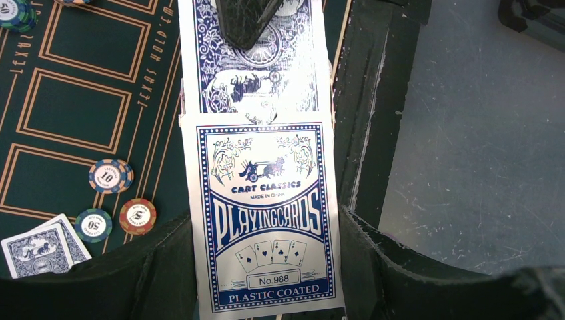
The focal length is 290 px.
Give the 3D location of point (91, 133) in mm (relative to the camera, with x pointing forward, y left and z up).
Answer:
(343, 237, 35)

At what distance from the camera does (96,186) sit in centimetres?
32.8

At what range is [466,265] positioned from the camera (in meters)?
0.441

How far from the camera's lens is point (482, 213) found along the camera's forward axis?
17.70 inches

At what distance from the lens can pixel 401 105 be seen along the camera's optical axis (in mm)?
426

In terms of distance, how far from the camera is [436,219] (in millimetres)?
433

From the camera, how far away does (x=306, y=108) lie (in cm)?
12.5

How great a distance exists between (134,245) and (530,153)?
59.5 centimetres

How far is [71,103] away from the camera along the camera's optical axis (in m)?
0.340

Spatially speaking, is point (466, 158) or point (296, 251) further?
point (466, 158)

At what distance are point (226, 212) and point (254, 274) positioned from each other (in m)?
0.043

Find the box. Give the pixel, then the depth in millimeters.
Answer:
(263,220), 119 millimeters

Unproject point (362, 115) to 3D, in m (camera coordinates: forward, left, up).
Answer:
(0.414, -0.110, 0.069)

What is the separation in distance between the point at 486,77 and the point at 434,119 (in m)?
0.119

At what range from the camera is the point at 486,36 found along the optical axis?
1.501 feet

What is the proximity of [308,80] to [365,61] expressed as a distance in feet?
1.083

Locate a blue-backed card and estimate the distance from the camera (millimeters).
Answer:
(257, 67), 120 millimeters

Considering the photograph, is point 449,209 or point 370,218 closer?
point 370,218

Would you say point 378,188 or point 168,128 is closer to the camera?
point 168,128
